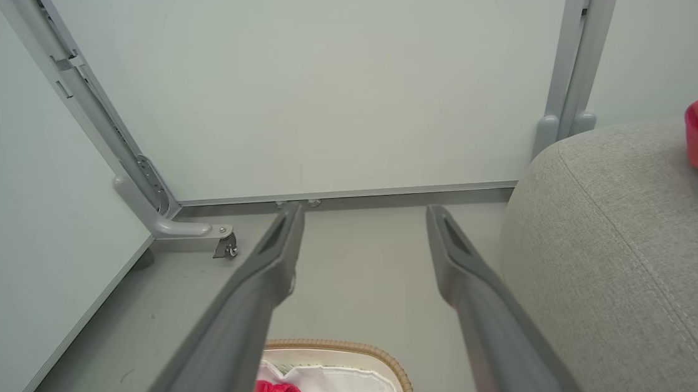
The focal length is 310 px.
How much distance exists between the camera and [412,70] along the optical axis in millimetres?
553

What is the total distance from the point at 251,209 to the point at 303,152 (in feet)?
0.936

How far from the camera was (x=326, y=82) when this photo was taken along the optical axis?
1.916 feet

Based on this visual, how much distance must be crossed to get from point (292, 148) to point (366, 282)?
332 millimetres

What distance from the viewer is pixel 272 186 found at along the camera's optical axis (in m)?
0.762

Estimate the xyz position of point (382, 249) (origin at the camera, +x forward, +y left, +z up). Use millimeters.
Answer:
(676, -74, -118)

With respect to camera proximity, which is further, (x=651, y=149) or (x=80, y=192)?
(x=80, y=192)

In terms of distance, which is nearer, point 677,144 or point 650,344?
point 650,344

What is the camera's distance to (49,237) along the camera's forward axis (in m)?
0.515

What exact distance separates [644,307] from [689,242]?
59 millimetres

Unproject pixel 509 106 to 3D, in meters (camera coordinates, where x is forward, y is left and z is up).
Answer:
(0.571, -0.307, 0.171)

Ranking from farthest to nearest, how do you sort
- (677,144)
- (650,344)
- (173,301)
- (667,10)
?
(173,301) → (667,10) → (677,144) → (650,344)

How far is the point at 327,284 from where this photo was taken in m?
0.632

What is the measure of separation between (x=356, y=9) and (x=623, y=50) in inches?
17.97

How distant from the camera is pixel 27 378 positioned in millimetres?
469

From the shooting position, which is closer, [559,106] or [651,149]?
[651,149]

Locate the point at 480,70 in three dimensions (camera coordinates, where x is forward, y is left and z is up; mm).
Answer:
(539, -237, 226)

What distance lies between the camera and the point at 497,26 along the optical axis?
49.4cm

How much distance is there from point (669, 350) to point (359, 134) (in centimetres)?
54.9

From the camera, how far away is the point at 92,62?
1.991 feet

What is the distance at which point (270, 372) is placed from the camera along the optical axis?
16.19 inches

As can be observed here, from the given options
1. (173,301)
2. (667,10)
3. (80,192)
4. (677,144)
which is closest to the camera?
(677,144)

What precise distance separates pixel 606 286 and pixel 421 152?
1.490ft
